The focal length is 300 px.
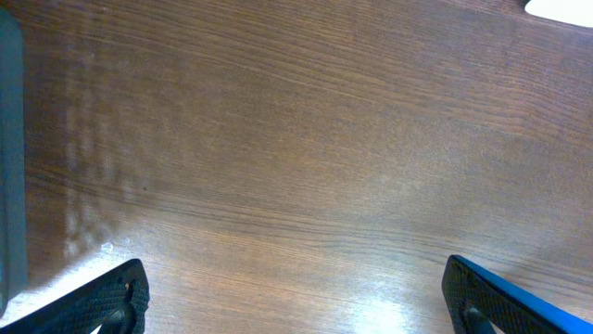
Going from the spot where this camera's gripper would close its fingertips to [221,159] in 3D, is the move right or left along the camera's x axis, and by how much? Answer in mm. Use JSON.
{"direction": "left", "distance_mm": 80}

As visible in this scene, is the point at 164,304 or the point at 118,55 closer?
the point at 118,55

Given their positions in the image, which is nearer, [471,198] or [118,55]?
[118,55]

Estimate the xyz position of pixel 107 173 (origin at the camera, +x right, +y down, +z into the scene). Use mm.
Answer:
(-208, 7, 325)

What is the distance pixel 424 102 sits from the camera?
311 millimetres

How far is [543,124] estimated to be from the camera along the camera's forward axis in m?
0.316

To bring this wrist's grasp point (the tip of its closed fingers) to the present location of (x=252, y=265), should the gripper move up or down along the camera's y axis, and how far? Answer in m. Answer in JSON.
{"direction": "down", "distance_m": 0.080}

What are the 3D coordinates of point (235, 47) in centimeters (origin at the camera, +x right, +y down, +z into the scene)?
(-6.2, -12.0, 29.9)

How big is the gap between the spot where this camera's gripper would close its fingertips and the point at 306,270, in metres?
0.268

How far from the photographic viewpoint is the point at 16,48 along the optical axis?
0.959ft

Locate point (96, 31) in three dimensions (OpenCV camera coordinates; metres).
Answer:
(-0.200, -0.135, 0.295)

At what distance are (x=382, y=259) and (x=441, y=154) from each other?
0.443 ft

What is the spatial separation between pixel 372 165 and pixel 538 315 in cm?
26.6

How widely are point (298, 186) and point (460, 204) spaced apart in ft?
0.598

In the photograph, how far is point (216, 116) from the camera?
1.026 ft

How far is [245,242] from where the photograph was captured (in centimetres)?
34.2

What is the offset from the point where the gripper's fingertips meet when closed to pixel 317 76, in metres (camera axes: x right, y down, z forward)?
(0.021, -0.126, 0.210)

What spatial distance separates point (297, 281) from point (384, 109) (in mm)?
218

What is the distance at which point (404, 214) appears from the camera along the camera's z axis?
33.6 cm

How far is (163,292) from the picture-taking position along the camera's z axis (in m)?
0.355

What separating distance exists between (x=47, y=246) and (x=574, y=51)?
1.981ft

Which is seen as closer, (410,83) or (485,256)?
(410,83)

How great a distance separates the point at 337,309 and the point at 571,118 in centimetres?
33.1

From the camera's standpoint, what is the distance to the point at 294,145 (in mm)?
319

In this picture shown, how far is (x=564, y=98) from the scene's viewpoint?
0.310m
